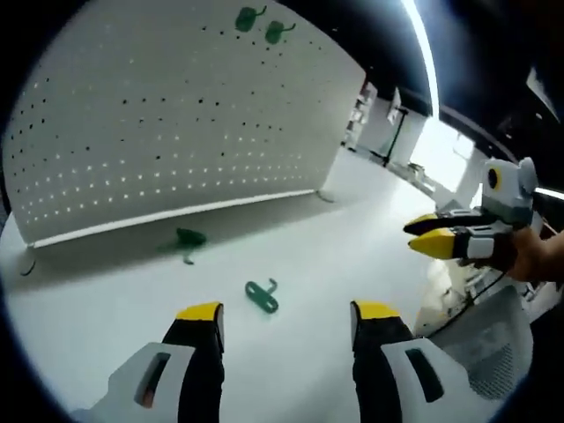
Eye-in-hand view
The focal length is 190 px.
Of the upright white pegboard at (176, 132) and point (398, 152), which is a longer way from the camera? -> point (398, 152)
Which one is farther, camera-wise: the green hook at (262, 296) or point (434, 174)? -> point (434, 174)
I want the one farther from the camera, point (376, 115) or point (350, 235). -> point (376, 115)
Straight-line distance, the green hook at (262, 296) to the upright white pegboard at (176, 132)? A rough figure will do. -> 23 centimeters
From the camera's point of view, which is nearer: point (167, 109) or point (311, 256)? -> point (167, 109)
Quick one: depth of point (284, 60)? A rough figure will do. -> 22 centimeters
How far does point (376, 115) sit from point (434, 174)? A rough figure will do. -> 224 centimeters
